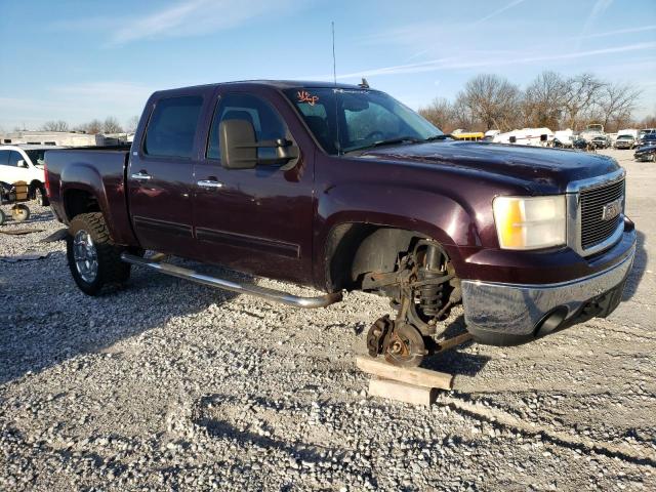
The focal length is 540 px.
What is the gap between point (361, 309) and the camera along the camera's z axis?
204 inches

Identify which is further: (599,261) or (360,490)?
(599,261)

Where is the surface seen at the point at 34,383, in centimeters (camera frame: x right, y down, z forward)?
(-203, 95, 373)

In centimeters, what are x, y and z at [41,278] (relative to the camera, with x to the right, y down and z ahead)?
(-354, 40, 666)

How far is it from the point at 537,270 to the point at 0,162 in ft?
60.8

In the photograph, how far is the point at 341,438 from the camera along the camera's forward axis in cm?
298

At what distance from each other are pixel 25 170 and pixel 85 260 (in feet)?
42.4

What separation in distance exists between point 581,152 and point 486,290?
1.66 m

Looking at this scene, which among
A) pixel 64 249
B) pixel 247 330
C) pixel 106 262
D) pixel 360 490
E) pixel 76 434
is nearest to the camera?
pixel 360 490

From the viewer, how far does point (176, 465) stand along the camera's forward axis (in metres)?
2.76

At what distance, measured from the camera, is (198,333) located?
463 cm

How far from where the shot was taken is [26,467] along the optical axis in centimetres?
278

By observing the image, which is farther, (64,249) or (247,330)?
(64,249)

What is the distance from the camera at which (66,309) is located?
5.40 m

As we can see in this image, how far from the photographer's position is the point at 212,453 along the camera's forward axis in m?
2.86

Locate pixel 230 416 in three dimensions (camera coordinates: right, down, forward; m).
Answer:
(-0.59, 1.03, 3.24)

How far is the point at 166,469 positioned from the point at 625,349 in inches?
132

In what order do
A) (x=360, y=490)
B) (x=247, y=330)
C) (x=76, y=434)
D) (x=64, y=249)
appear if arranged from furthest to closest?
(x=64, y=249)
(x=247, y=330)
(x=76, y=434)
(x=360, y=490)

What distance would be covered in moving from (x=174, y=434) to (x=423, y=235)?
5.97 ft

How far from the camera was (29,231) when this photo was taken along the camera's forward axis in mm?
10742

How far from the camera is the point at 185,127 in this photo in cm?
464

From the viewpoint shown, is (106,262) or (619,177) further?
(106,262)

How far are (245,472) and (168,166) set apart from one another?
279 cm
